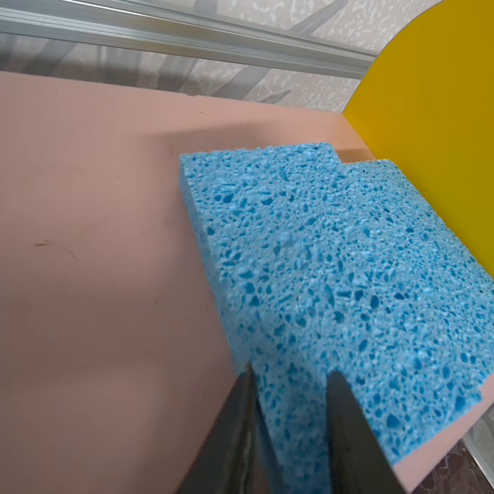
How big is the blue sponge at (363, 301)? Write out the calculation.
Physical span ≈ 12.7 cm
Edges: (302, 145), (420, 444)
Span in pixels = sqrt((420 - 302)^2 + (444 - 145)^2) = 321 px
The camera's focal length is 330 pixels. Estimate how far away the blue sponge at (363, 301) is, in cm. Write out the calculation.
Depth = focal length * physical span / span in pixels = 330 * 12.7 / 321 = 13.1 cm
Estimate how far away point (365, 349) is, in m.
0.111
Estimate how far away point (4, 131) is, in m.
0.128
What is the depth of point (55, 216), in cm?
11.6
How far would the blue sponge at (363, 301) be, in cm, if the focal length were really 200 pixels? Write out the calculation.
Depth = focal length * physical span / span in pixels = 200 * 12.7 / 321 = 7.9 cm
